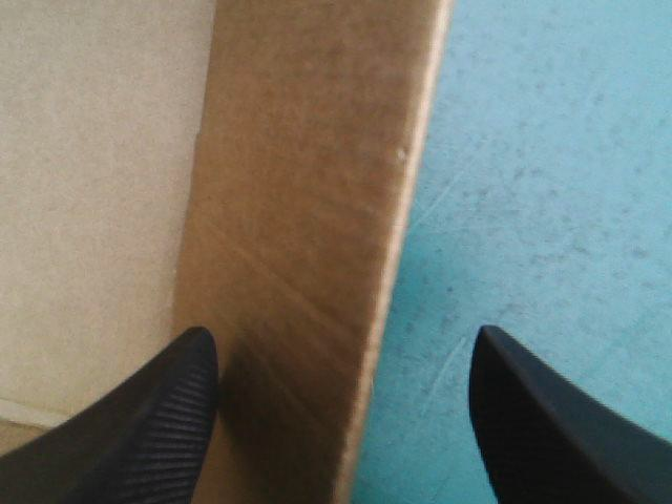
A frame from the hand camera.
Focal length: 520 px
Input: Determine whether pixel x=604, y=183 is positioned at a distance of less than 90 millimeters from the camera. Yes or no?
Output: no
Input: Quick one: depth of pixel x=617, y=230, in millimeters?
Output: I'd say 186 millimeters.
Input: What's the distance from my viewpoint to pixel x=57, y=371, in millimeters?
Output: I'd estimate 193 millimeters.
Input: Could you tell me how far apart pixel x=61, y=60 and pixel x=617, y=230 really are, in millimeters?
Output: The distance is about 206 millimeters.
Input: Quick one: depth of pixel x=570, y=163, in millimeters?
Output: 185 millimeters from the camera.
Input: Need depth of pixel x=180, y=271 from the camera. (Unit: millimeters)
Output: It's roughly 185 millimeters from the lens.
